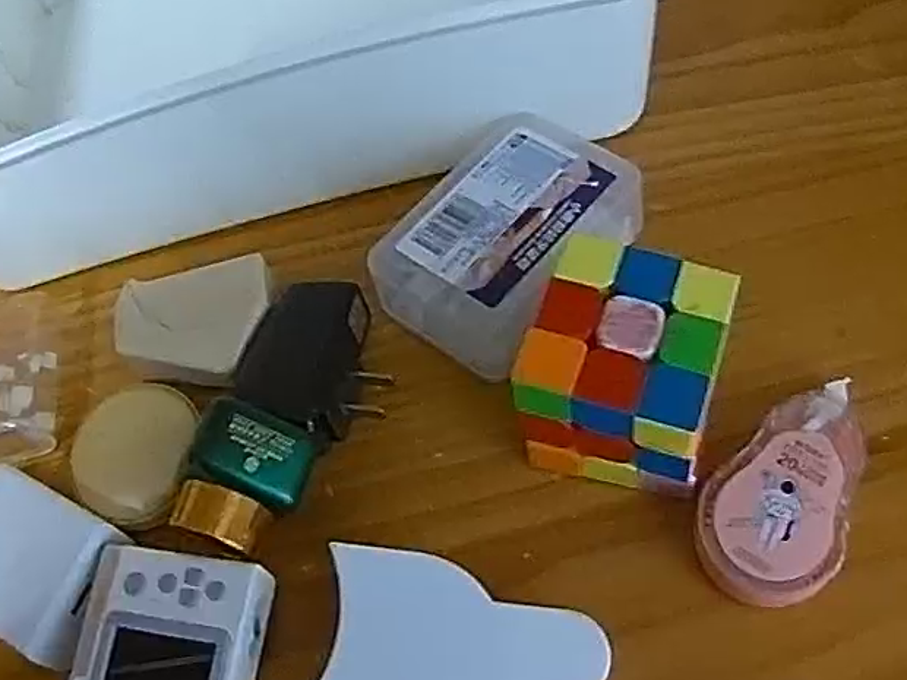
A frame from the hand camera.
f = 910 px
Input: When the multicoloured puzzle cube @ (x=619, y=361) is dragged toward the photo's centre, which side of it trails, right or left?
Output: Right
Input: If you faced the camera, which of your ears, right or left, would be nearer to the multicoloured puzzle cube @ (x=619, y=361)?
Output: Left
